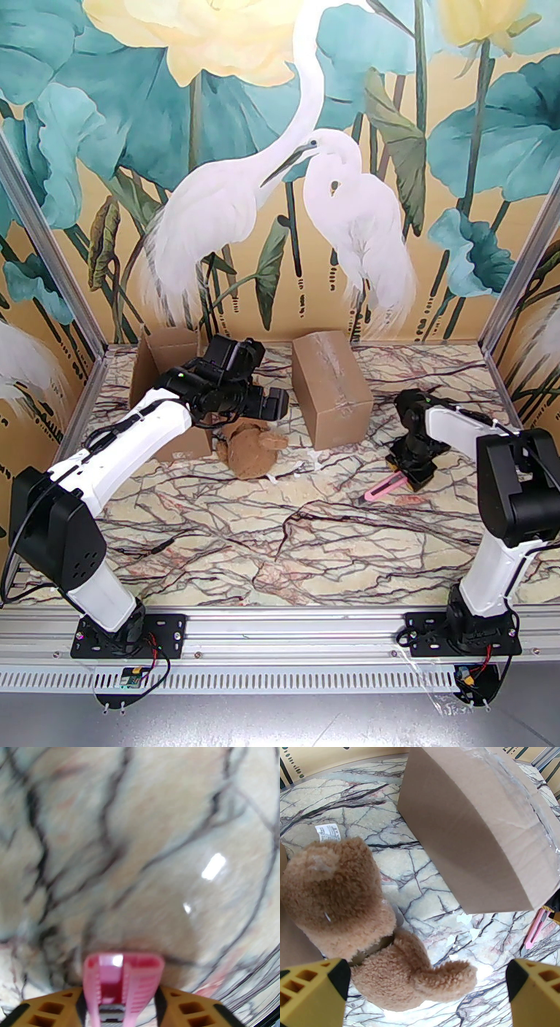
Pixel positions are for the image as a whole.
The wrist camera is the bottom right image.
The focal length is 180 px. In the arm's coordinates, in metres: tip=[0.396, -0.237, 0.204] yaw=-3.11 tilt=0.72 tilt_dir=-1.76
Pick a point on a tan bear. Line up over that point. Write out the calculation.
Tan bear: at (338, 900)
Where the gripper would land: (401, 944)
Gap right in the picture ~ -0.059 m
Gap up in the picture ~ 0.041 m
Picture right, in the arm's axes = (cos(yaw), sin(yaw)) = (cos(-3.11), sin(-3.11)) = (-1.000, -0.032)
Picture up, in the arm's axes = (-sin(yaw), cos(yaw)) = (0.032, -1.000)
Move = gap right * picture right + gap up * picture up = -0.059 * (-1.000, -0.032) + 0.041 * (0.032, -1.000) = (0.060, -0.039) m
Target = tip + move = (0.396, -0.237) + (0.060, -0.039) = (0.456, -0.276) m
Length of the move = sqrt(0.060**2 + (-0.039)**2) = 0.072 m
Lined up already (within 0.02 m)? 0.072 >= 0.02, so no
